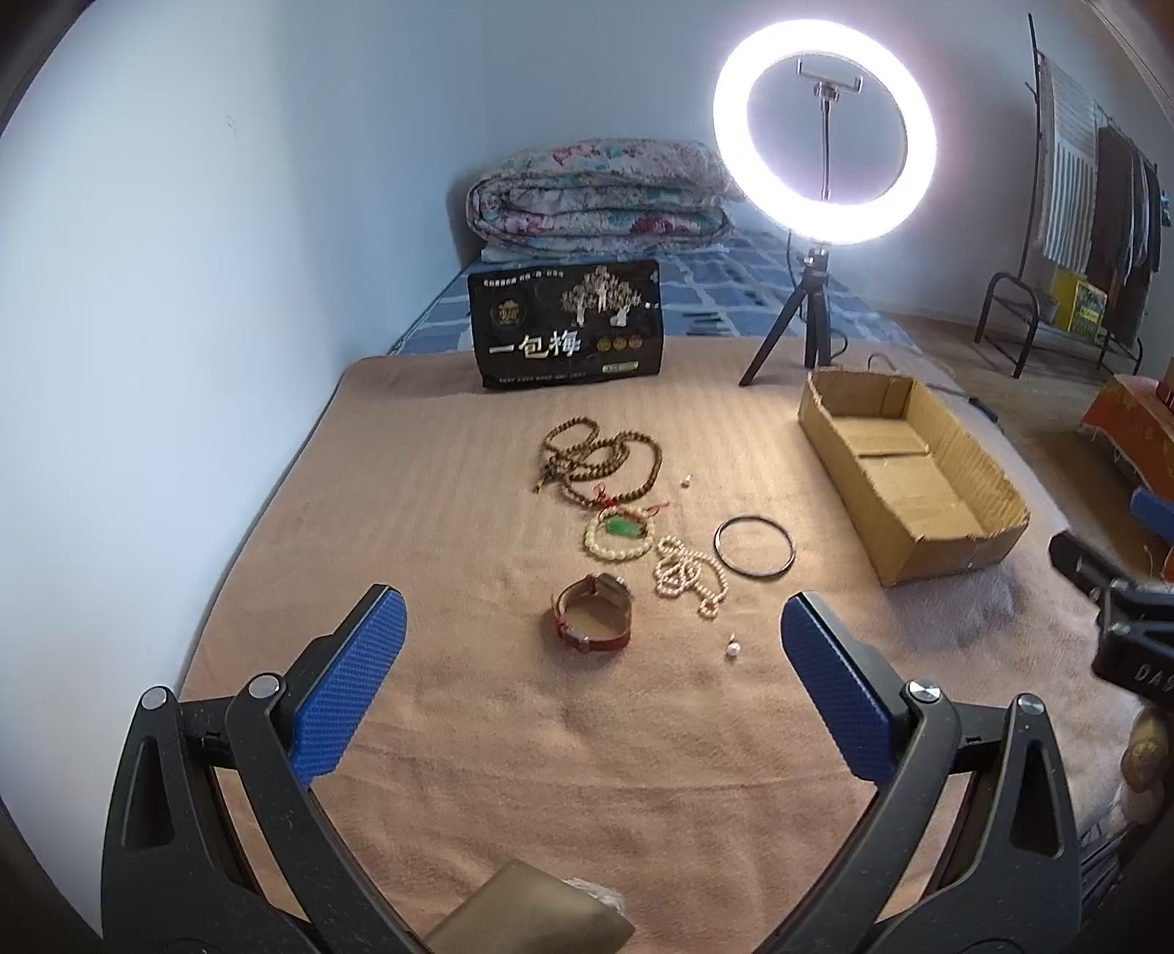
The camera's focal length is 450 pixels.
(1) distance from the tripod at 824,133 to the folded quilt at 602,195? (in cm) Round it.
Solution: Around 81 centimeters, point to point.
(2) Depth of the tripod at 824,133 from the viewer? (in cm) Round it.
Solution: The depth is 33 centimeters.
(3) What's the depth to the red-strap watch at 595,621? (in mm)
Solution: I'd say 314 millimeters.
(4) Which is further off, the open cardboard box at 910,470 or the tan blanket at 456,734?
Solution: The open cardboard box is the farther one.
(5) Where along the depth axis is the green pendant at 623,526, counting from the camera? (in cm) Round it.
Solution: The camera is 38 centimeters from the green pendant at 623,526.
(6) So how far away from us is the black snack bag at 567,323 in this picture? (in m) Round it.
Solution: 0.53 meters.
